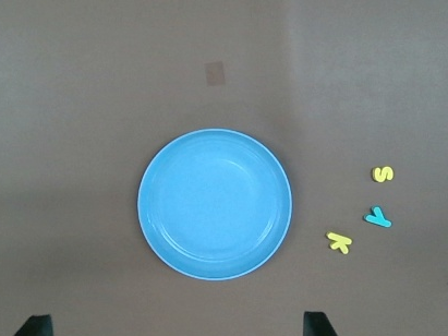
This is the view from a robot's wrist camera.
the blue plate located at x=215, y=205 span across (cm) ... 20
